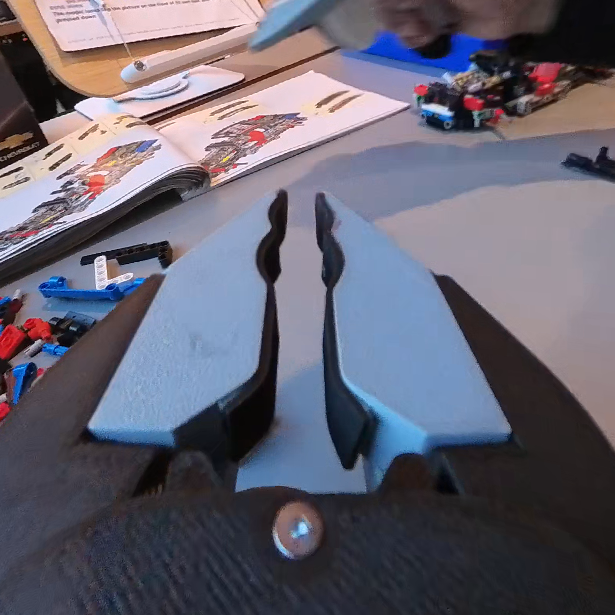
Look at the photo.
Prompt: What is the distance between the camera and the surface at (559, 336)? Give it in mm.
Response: The depth is 219mm.

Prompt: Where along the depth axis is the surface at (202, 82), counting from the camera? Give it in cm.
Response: 59.8cm or so.

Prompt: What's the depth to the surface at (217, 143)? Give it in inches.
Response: It's roughly 16.6in from the lens.

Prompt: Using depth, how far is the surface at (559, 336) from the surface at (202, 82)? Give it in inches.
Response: 23.6in

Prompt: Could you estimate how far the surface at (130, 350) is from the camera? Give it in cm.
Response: It's 7.9cm away.

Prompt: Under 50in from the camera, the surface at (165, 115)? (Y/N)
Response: Y

